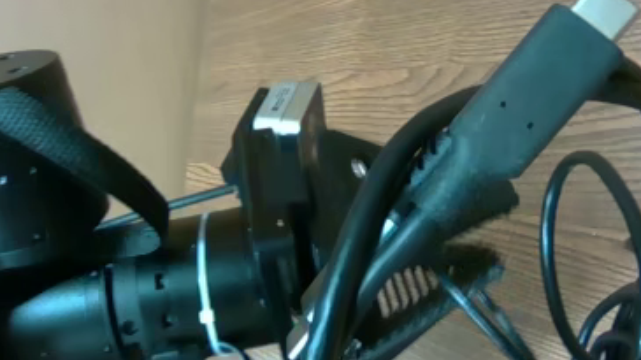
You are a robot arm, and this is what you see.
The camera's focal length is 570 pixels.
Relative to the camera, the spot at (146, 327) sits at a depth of 202 mm.
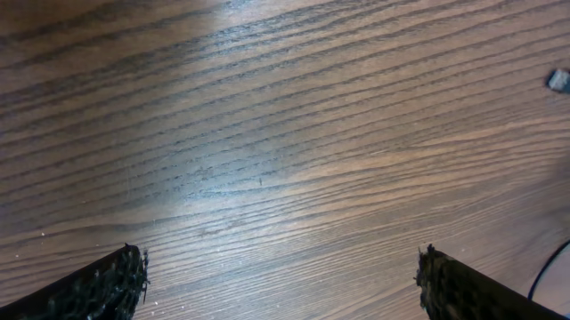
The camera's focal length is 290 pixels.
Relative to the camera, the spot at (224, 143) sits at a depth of 160 mm.
